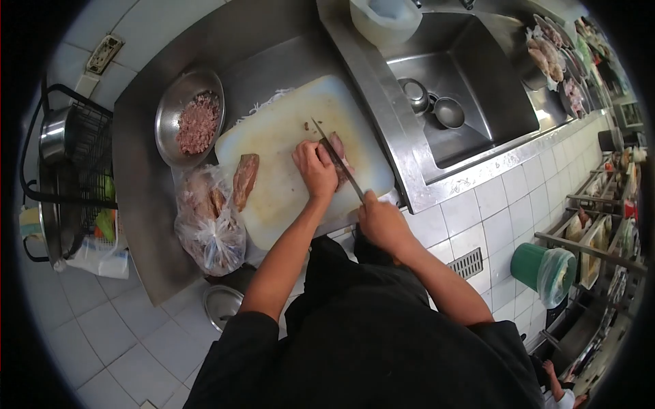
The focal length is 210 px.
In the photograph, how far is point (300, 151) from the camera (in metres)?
0.426

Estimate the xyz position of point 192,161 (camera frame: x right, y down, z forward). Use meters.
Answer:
(-0.395, -0.131, 0.480)

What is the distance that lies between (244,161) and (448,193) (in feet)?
1.556

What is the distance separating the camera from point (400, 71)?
2.287ft

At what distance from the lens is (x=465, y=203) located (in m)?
1.191

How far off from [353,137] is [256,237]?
349 mm

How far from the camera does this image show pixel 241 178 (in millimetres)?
460

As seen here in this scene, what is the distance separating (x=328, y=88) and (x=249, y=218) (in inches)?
15.52

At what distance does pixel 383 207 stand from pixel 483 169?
0.285 metres

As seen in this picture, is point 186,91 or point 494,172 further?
point 186,91

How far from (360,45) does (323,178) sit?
1.120ft

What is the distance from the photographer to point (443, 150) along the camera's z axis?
738mm

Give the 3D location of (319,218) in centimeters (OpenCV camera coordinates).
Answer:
(-2.9, 2.0, 41.8)

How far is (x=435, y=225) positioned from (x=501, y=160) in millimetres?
916

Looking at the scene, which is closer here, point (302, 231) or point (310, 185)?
point (302, 231)

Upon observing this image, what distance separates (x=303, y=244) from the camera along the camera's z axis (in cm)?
37.5

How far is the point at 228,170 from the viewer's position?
0.498 m

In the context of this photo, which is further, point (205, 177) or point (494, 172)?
point (205, 177)

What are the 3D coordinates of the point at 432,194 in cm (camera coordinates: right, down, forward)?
(21.4, -3.1, 42.0)

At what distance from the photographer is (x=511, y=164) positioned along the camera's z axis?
386 mm

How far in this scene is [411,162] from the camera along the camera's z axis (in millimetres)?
419
